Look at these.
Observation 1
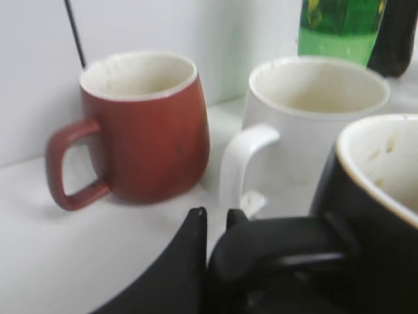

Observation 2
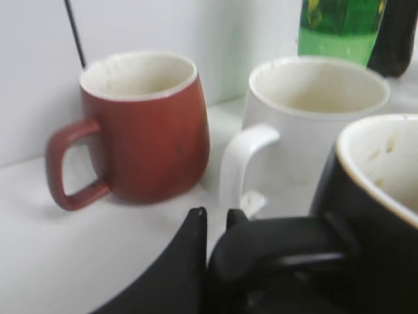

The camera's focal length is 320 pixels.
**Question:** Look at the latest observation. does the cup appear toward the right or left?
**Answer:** Left

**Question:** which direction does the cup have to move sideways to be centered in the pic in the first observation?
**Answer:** Right

